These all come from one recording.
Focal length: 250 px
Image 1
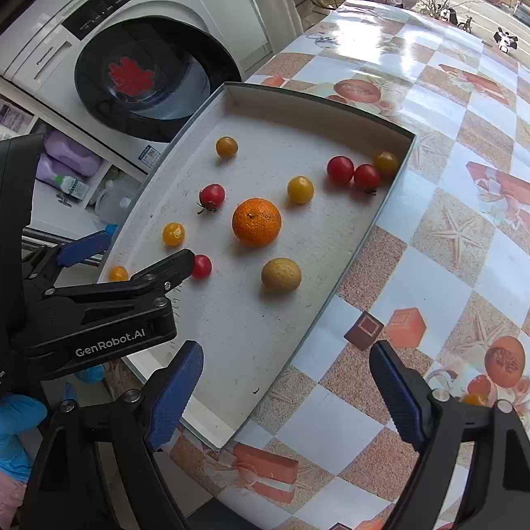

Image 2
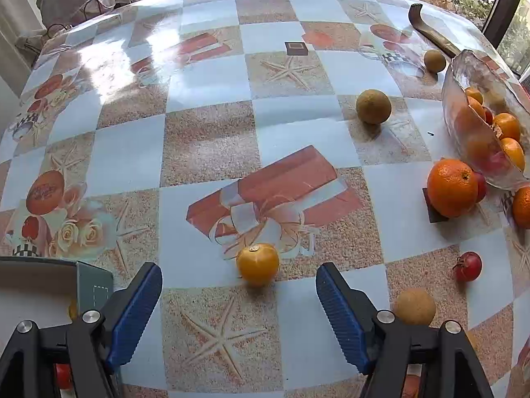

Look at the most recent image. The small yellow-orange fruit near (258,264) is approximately 2 cm in width.
